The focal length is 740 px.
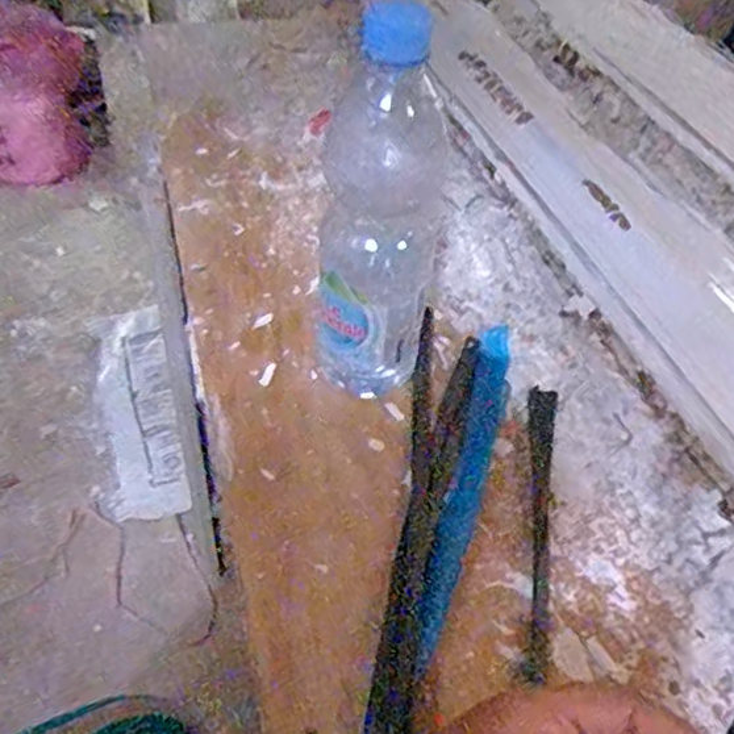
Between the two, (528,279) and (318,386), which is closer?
(318,386)

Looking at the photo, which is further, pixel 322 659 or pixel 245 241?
pixel 245 241

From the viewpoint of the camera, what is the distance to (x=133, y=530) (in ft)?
4.447

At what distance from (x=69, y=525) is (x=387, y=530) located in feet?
3.662

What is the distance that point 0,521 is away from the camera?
4.517 ft

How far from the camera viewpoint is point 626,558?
424 millimetres

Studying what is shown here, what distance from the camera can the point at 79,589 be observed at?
1.281 meters

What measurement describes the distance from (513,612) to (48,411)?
140.4 centimetres

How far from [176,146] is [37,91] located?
5.005 ft

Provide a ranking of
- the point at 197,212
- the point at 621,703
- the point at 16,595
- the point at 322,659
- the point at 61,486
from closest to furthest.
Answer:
the point at 621,703 → the point at 322,659 → the point at 197,212 → the point at 16,595 → the point at 61,486

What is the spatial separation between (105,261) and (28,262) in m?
0.222

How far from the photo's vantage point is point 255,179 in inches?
26.78

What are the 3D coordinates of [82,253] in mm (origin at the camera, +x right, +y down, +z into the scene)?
(-753, -301, 1967)

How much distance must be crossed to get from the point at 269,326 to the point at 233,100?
346 millimetres

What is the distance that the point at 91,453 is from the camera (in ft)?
4.916

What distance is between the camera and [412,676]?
36.8cm

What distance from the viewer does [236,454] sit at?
460mm

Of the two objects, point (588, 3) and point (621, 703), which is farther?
point (588, 3)

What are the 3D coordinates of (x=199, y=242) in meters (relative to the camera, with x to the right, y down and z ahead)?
(-0.138, -0.103, 0.614)

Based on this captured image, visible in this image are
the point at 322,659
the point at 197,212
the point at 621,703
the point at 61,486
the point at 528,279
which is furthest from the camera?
the point at 61,486

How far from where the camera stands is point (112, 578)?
51.02 inches

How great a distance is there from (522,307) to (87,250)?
1672mm

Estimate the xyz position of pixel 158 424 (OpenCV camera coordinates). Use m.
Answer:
(-0.427, 0.117, 1.522)
